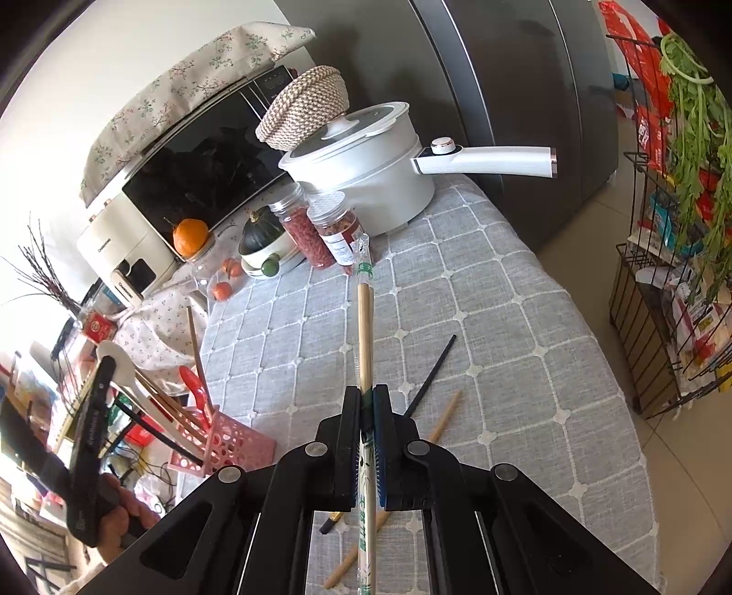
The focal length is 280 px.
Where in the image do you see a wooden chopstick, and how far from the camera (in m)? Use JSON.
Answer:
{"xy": [439, 424], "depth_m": 0.242}

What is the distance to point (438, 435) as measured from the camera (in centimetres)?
23.7

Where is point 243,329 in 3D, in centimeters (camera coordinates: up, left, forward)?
(-1.3, 21.9, 46.4)

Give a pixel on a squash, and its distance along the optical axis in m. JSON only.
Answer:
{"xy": [262, 229], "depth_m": 0.464}

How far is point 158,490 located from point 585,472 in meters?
1.201

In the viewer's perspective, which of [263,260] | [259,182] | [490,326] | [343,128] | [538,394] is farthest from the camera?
[259,182]

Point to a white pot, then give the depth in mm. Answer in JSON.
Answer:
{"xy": [366, 170], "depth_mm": 348}

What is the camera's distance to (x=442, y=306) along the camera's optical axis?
32.3cm

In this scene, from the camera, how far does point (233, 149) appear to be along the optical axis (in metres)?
0.473

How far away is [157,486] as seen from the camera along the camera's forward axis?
691mm

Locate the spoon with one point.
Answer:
(124, 371)

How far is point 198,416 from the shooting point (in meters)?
0.260

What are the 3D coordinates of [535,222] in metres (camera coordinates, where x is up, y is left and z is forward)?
(0.240, -0.402, 0.564)

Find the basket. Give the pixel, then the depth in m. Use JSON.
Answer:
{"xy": [229, 446], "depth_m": 0.242}

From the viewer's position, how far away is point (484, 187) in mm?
500

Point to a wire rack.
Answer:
(664, 298)

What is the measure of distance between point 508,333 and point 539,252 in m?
0.533

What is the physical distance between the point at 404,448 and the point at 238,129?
0.645 m

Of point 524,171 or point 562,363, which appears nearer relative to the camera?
point 562,363

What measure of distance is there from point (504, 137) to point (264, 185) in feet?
1.693

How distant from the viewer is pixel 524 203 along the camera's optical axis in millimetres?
509

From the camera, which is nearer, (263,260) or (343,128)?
(343,128)

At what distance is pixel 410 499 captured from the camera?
67 millimetres
